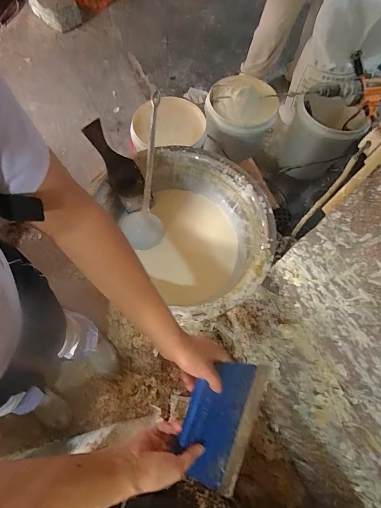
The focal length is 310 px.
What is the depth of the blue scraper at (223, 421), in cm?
45.6
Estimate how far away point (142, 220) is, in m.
0.754
